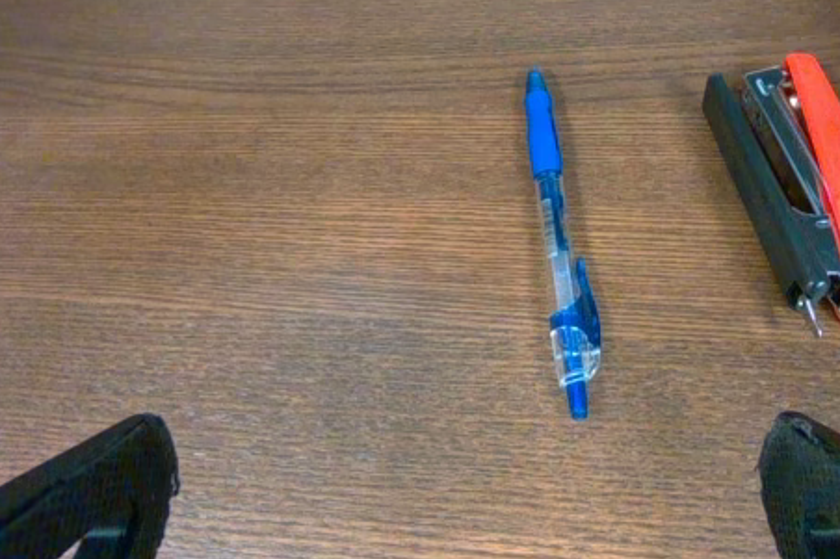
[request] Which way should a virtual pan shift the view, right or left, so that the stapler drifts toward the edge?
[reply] Left.
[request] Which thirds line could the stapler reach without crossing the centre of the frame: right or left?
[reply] Right.
